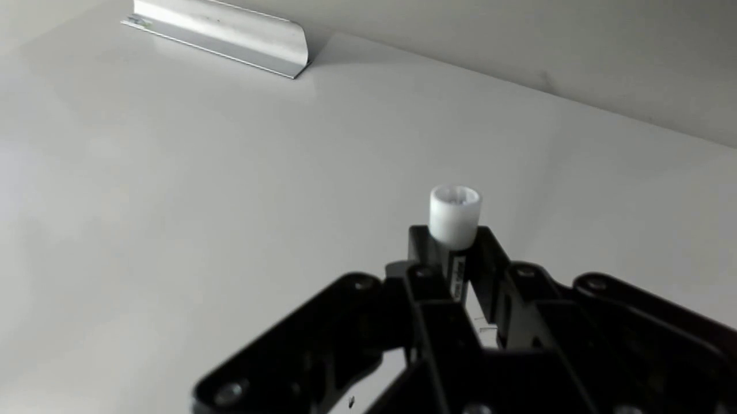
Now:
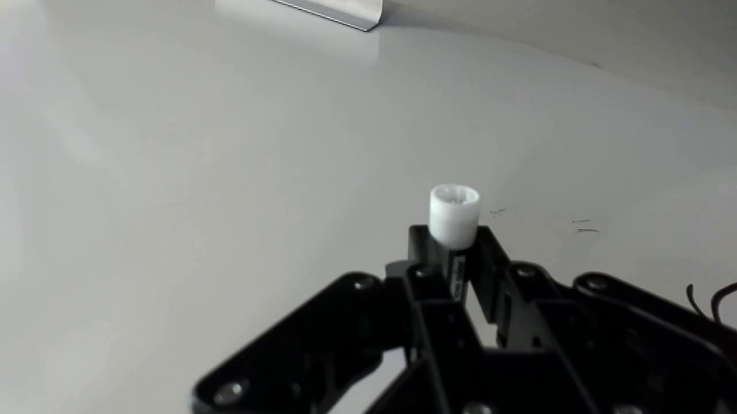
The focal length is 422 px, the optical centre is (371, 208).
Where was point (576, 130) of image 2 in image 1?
[499, 186]
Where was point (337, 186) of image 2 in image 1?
[242, 301]
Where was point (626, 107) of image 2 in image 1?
[561, 144]
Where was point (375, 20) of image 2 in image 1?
[303, 63]
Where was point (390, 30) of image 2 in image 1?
[319, 71]
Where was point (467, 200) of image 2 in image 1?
moved
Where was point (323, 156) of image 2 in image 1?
[232, 263]
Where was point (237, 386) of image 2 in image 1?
on the gripper
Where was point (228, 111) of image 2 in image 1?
[144, 216]
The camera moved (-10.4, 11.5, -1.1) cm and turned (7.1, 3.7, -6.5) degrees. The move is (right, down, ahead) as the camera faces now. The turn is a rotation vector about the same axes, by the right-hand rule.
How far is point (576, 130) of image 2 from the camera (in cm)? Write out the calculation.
Same point in image 1: (499, 186)
Lens distortion: small
Without the rotation = (499, 186) rotated by (-7.1, -3.7, 6.5) degrees = (469, 251)
Parallax in y = 251 − 130 = 121 px
Pixels from centre = 251 − 208 = 43 px
Depth = (focal length × move down − pixels from centre × move ahead) ÷ parallax = (422 × 11.5 − 43 × (-1.1)) ÷ 121 = (4853 − (-47.3)) ÷ 121 = 4900.3 ÷ 121 = 40.5 cm
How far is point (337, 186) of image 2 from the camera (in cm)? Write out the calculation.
Same point in image 1: (242, 301)
Lens distortion: small
Without the rotation = (242, 301) rotated by (-7.1, -3.7, 6.5) degrees = (193, 343)
Parallax in y = 343 − 186 = 157 px
Pixels from centre = 343 − 208 = 135 px
Depth = (focal length × move down − pixels from centre × move ahead) ÷ parallax = (422 × 11.5 − 135 × (-1.1)) ÷ 157 = (4853 − (-148.5)) ÷ 157 = 5001.5 ÷ 157 = 31.9 cm
